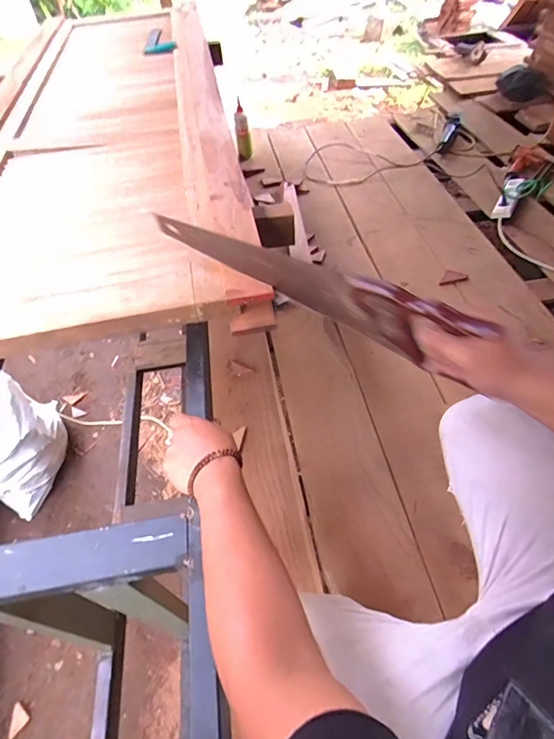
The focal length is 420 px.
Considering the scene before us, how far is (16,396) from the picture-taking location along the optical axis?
151.3cm

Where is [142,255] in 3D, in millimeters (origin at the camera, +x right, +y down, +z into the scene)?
(-213, -181, 664)

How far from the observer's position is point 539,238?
1331 millimetres

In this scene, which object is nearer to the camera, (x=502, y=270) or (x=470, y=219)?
(x=502, y=270)

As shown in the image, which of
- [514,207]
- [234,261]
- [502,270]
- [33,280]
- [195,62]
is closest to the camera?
[234,261]

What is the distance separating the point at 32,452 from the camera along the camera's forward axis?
1.500 meters

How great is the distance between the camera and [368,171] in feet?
5.582

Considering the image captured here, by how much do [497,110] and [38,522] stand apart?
263.2 centimetres

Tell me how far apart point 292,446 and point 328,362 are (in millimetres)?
254

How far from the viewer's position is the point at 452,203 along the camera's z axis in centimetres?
152.0

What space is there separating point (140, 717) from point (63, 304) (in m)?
1.330

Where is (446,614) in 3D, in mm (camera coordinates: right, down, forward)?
(293, 425, 725)

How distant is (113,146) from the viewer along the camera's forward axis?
34.97 inches

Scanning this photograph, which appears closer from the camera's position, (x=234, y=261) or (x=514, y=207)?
(x=234, y=261)

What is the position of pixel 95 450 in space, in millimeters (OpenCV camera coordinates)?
(-804, 359, 1860)

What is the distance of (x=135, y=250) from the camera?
2.217ft

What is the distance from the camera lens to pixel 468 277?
1.272m

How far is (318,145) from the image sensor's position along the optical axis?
189.9 cm

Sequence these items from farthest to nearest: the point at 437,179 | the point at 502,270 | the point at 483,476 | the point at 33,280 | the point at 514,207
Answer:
the point at 437,179 > the point at 514,207 > the point at 502,270 > the point at 33,280 > the point at 483,476

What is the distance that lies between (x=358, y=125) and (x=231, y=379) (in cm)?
151.2

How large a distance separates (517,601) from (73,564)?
0.486 meters

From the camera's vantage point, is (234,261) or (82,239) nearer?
(234,261)

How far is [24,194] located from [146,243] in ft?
1.051
